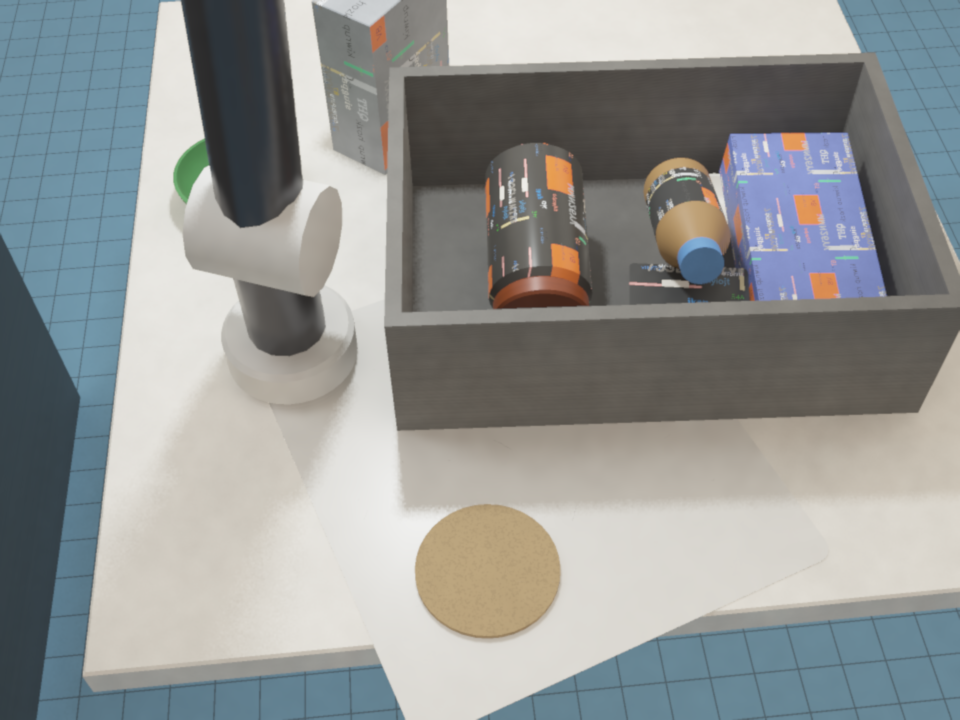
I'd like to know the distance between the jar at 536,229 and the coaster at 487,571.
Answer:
24.3 centimeters
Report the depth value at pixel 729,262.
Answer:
The depth is 93.6 centimeters.
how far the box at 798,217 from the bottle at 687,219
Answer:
Best guess: 9.8 centimeters.
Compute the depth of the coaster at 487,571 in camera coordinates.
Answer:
The coaster at 487,571 sits about 77.1 centimeters away.
